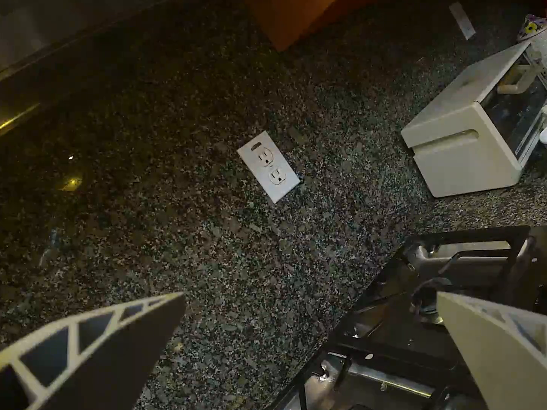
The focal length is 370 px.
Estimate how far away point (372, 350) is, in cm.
50.9
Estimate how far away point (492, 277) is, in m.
0.509
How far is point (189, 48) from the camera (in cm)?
59.2
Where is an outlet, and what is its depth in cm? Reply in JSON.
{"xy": [268, 165], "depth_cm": 64.6}
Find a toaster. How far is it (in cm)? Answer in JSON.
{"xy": [473, 138], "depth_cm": 69.4}
